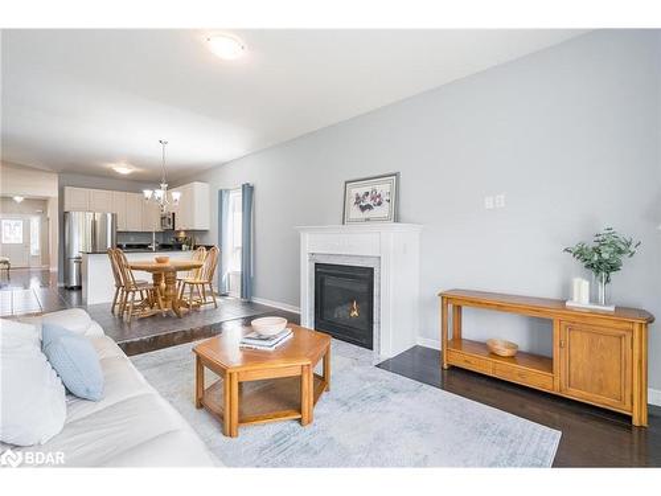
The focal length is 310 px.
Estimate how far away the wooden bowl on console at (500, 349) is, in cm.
252.3
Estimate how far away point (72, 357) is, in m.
1.35
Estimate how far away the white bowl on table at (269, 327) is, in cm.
208.6
